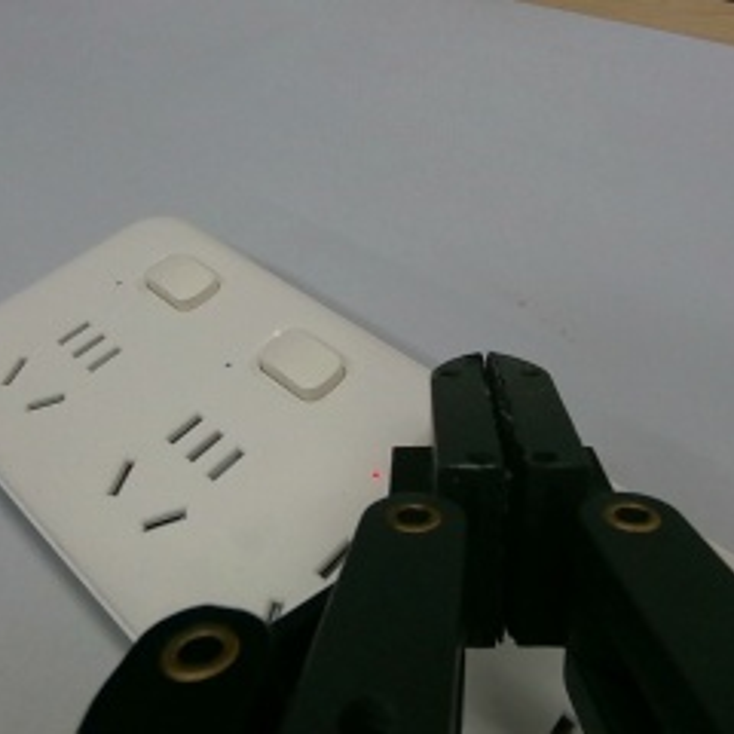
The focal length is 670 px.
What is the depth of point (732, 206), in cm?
20.5
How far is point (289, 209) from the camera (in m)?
0.219
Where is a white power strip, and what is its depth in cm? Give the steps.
Location: (181, 411)
Opposite edges: (47, 535), (321, 304)
Apparent span = sqrt((321 - 47)^2 + (535 - 304)^2) = 358 px
Real span ≈ 6.8 cm
Depth = focal length * real span / apparent span = 670 * 6.8 / 358 = 12.7 cm
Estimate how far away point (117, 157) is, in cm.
24.8
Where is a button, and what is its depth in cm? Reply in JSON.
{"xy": [304, 365], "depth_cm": 13.3}
